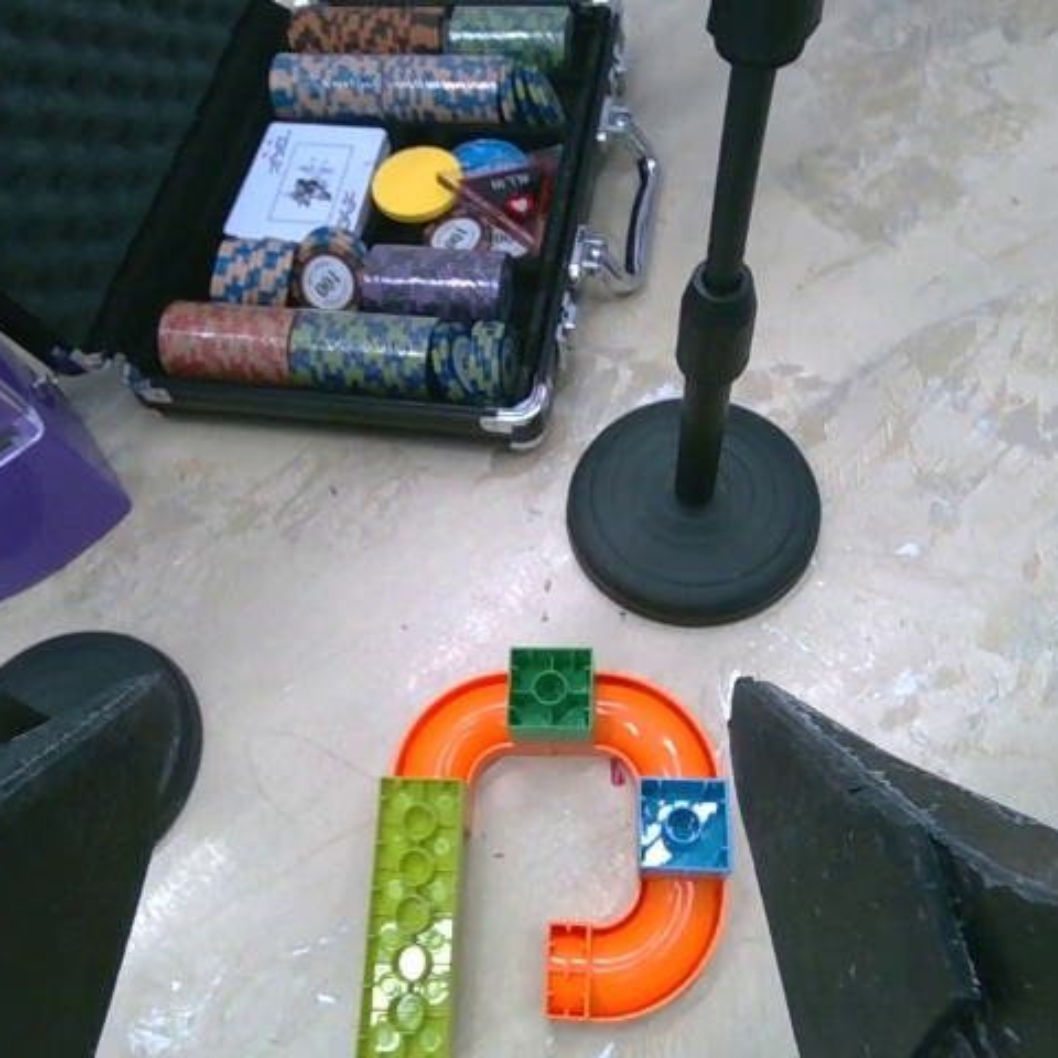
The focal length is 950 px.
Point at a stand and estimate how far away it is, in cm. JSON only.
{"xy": [691, 508], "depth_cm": 40.8}
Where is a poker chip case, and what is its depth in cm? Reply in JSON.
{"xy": [29, 133], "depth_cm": 44.2}
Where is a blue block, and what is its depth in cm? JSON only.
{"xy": [684, 821], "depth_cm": 33.0}
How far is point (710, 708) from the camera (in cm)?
38.2
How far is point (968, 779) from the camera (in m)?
0.36
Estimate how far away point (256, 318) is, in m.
0.45
